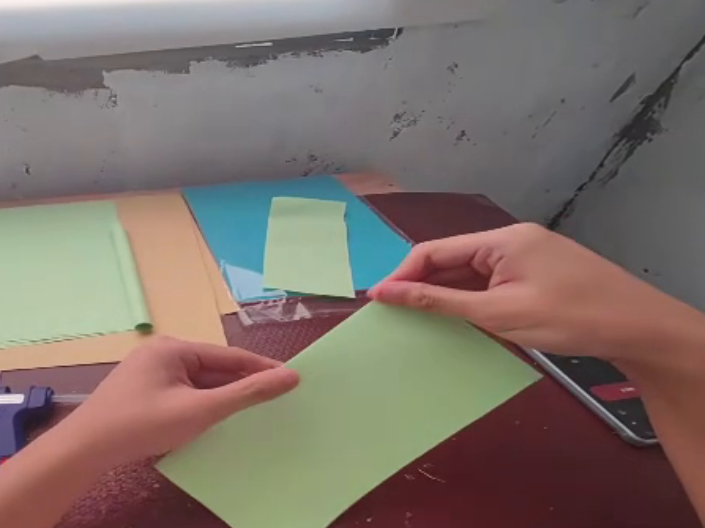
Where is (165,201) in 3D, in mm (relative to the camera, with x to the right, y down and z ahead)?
(-224, -109, 605)

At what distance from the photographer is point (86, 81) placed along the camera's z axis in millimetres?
553

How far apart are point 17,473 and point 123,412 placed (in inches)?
2.52

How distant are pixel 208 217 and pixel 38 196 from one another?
275 millimetres

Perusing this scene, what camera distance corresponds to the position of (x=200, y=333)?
41.3 centimetres

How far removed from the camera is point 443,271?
1.045 feet

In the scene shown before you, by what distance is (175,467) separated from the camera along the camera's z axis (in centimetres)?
26.8

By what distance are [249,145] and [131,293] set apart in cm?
37.6

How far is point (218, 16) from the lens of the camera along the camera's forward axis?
567mm

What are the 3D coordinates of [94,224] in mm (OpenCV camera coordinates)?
(-286, -67, 530)

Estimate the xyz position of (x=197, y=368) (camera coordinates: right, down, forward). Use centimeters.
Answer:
(-8.4, 7.9, 27.3)

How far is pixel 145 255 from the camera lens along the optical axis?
490mm

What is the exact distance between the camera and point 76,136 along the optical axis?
59.5 centimetres

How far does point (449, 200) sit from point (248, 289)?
33.8 cm

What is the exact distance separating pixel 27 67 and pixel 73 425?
0.542 meters

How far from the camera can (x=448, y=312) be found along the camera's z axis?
0.300 metres

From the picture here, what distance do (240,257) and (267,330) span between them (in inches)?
4.95

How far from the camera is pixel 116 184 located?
0.668 m

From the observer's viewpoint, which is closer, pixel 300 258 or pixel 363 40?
pixel 300 258
